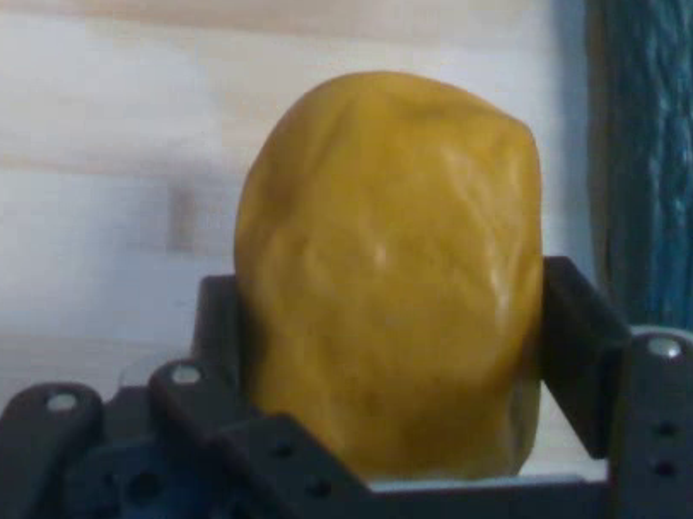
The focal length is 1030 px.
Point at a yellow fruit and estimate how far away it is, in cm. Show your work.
Position in the image: (390, 262)
Edges: (238, 275), (541, 275)
Size in the image = 541 - 238 = 303 px
Actual size ≈ 4.8 cm
Depth = focal length × actual size / size in the image = 1030 × 4.8 / 303 = 16.3 cm
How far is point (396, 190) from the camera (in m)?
0.16
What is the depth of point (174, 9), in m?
0.31
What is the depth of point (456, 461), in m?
0.16
